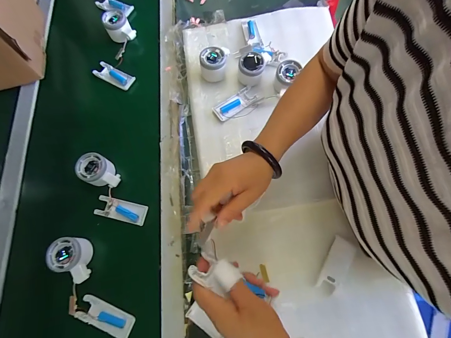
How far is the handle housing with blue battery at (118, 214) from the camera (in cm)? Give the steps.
Edges: (94, 210), (144, 222)
Actual span ≈ 10.5 cm
Span in the image = √((144 - 94)² + (222 - 210)²) = 51 px
Focal length ≈ 250 px
Depth = focal length · actual span / span in the image = 250 · 10.5 / 51 = 51.5 cm
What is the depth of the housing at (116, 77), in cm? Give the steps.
Edges: (93, 70), (129, 87)
Actual span ≈ 10.0 cm
Span in the image = √((129 - 93)² + (87 - 70)²) = 40 px
Depth = focal length · actual span / span in the image = 250 · 10.0 / 40 = 62.5 cm
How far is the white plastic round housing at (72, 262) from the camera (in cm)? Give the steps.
Edges: (45, 257), (92, 257)
Actual span ≈ 8.7 cm
Span in the image = 92 - 45 = 47 px
Depth = focal length · actual span / span in the image = 250 · 8.7 / 47 = 46.3 cm
